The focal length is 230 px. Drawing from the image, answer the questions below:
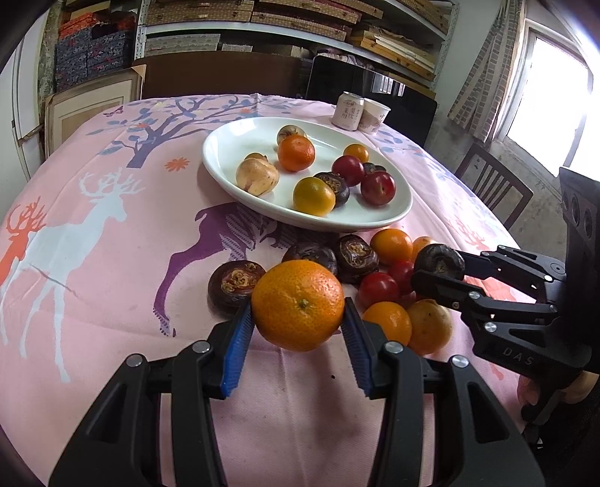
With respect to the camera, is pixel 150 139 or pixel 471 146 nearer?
pixel 150 139

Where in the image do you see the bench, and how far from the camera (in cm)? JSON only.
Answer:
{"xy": [112, 299], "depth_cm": 12.0}

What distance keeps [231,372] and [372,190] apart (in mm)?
226

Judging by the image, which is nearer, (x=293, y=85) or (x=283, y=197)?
(x=283, y=197)

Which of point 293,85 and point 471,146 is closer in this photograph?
point 471,146

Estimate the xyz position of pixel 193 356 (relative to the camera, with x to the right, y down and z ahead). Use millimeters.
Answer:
(-37, 40, 70)

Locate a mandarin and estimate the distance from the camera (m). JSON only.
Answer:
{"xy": [297, 305], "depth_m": 0.099}

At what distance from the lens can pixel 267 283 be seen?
107 mm

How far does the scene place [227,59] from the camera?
32.62 inches

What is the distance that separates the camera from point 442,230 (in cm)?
26.9

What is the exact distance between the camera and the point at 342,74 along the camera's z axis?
96.3 cm

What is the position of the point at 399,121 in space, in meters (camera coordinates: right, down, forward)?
(0.674, -0.820, 1.242)

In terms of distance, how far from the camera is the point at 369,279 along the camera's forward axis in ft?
0.521

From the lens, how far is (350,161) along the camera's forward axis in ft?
0.818

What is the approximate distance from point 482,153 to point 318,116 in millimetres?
758

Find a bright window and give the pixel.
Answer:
[554,97]

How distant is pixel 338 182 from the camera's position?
0.230 meters

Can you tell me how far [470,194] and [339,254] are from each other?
0.439 meters

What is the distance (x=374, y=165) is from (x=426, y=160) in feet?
0.884

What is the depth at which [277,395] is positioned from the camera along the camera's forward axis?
0.113m
